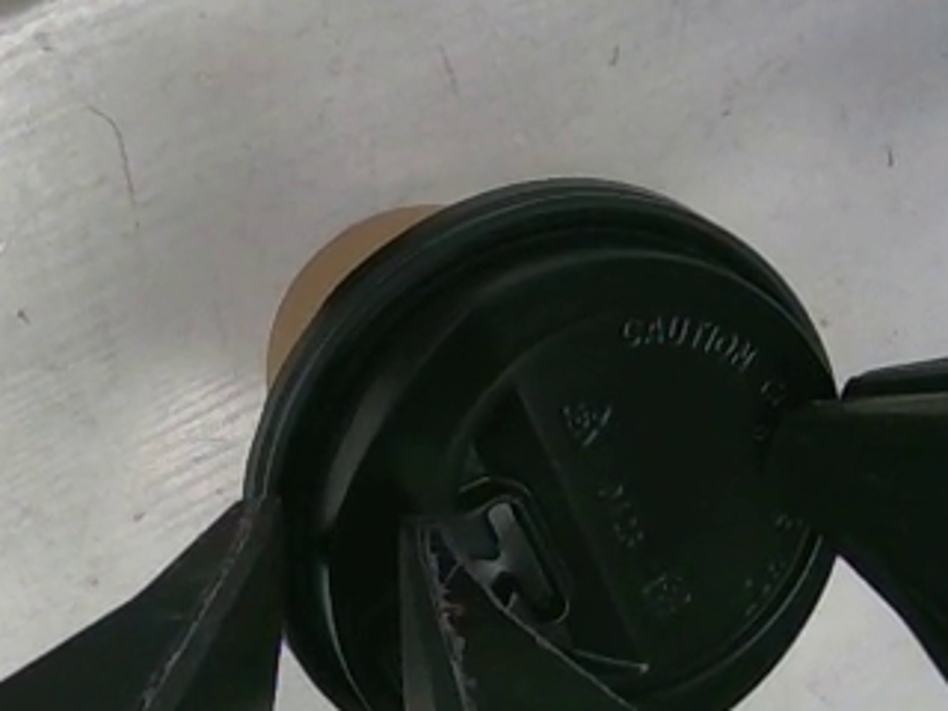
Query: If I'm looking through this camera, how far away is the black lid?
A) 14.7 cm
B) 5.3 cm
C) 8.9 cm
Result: A
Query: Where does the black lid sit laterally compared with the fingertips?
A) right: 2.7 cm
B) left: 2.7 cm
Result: A
